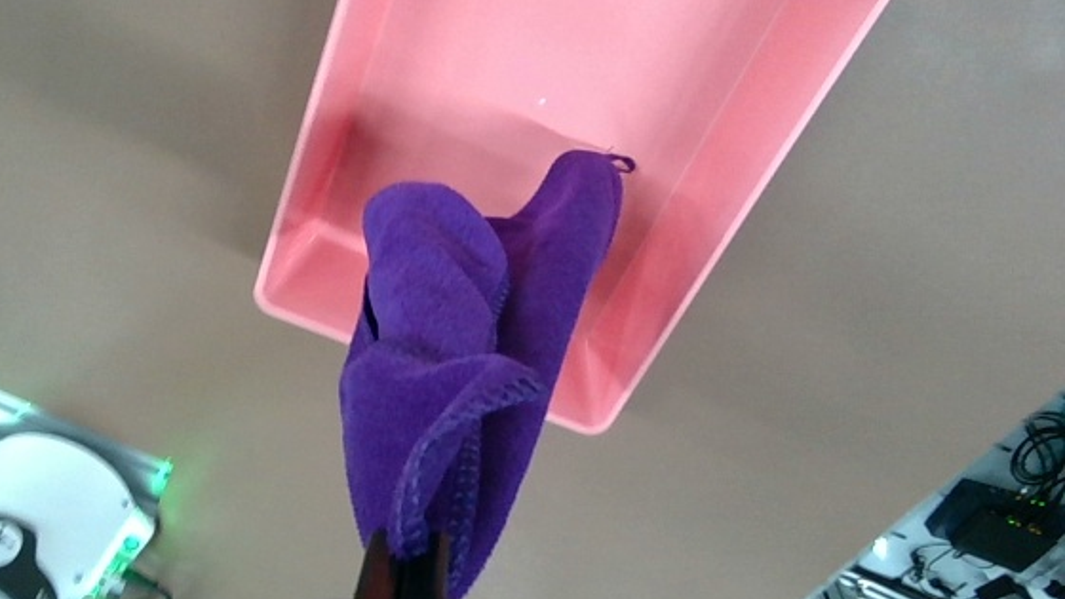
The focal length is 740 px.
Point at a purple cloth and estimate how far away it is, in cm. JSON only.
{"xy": [470, 295], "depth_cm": 21.0}
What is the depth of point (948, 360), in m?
0.544
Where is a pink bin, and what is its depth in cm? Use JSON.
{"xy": [660, 8], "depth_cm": 44.2}
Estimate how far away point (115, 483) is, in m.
0.669
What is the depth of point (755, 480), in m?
0.616
